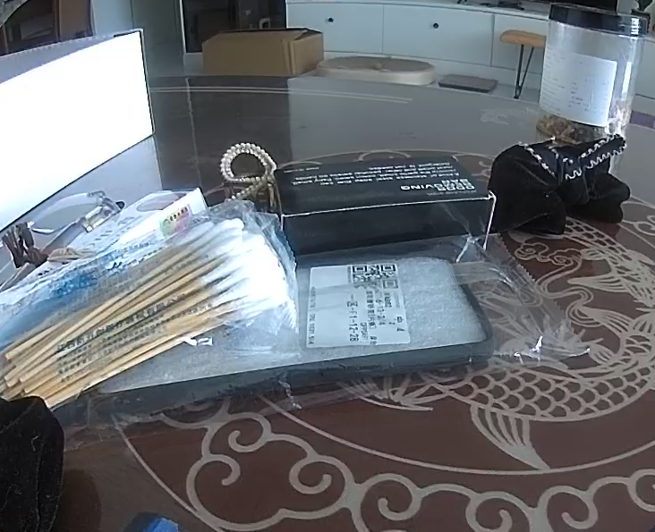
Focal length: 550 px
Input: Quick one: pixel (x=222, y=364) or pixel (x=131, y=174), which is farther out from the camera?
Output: pixel (x=131, y=174)
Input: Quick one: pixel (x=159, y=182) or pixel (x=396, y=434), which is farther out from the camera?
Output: pixel (x=159, y=182)
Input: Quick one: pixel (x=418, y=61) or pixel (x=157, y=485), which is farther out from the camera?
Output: pixel (x=418, y=61)
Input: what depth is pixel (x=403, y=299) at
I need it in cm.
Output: 22.7
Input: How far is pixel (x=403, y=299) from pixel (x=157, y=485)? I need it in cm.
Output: 12.3
